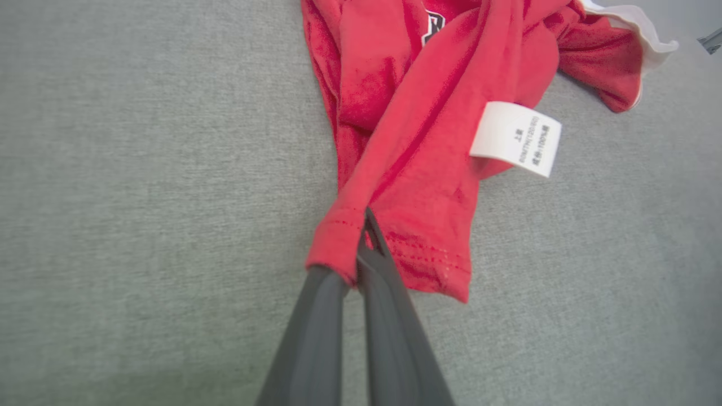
How wide is the small label at [517, 133], for grasping purposes?
A) 3.2 cm
B) 5.4 cm
-> A
